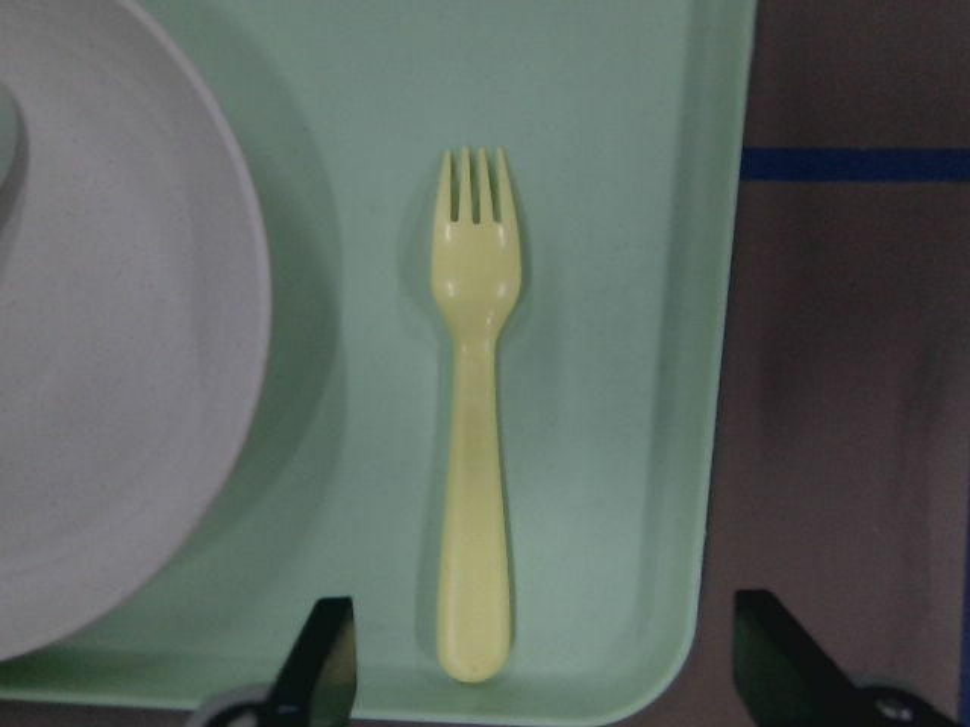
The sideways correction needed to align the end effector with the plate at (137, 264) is 11 centimetres to the left.
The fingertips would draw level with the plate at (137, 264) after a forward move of 5 centimetres.
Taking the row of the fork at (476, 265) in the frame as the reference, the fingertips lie below it.
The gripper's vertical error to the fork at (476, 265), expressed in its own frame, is 8 centimetres up.
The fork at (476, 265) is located 10 centimetres from the end effector's fingertips.
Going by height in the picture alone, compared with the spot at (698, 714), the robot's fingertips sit higher.
